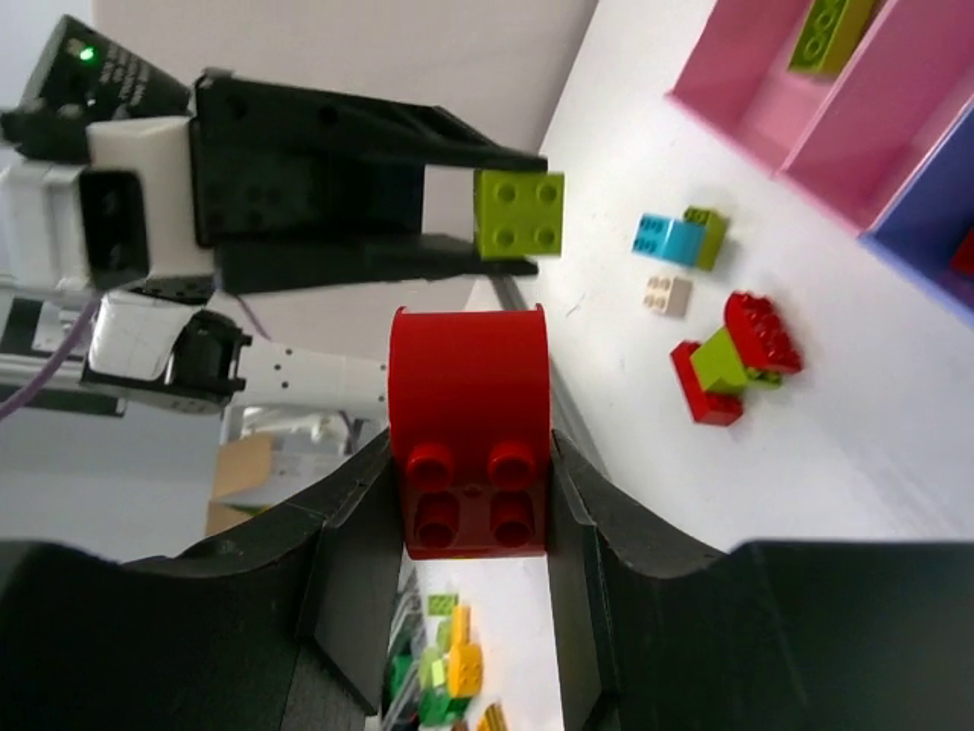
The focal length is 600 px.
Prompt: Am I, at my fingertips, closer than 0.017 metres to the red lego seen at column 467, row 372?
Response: no

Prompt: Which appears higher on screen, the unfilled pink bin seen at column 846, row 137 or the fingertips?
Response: the unfilled pink bin seen at column 846, row 137

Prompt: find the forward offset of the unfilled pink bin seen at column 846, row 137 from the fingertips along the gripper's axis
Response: around 9.0 inches

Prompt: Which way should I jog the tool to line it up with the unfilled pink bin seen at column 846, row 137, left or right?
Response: right

